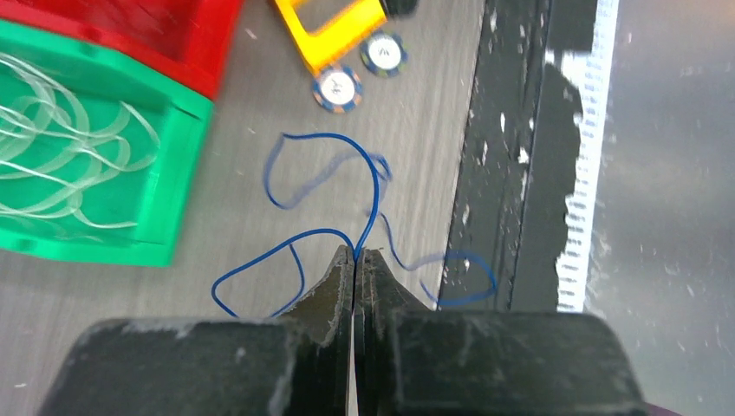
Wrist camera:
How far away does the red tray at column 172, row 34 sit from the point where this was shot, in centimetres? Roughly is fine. roughly 29 cm
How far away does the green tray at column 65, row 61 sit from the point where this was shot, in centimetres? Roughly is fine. roughly 22 cm
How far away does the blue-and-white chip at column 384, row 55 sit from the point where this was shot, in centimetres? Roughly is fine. roughly 32 cm
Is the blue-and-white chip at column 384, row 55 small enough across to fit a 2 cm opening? no
